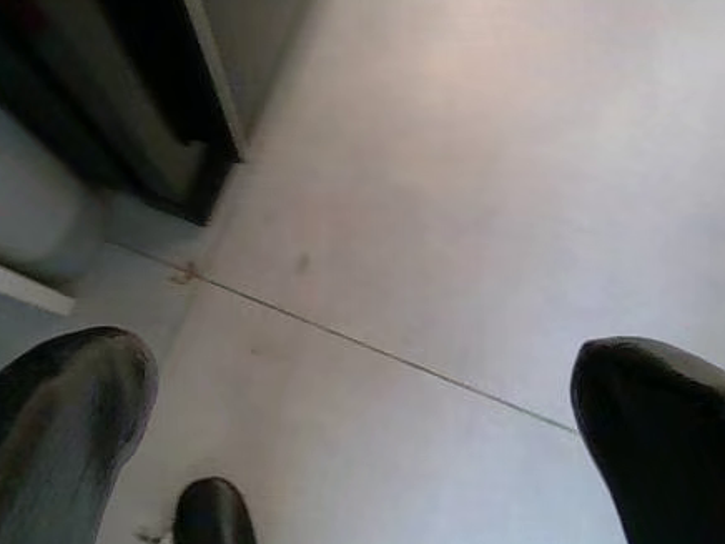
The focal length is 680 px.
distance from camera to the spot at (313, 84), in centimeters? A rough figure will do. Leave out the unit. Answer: 75
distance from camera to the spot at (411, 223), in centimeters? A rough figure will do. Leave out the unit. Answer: 72
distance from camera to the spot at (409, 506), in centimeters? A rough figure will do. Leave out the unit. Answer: 65
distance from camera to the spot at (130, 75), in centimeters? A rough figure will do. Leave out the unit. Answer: 42
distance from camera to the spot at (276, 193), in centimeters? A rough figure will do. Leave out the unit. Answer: 72
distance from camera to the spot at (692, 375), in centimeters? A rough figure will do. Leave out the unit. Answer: 8
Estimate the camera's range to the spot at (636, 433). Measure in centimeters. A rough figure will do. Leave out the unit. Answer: 9
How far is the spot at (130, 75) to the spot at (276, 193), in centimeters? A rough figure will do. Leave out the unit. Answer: 30
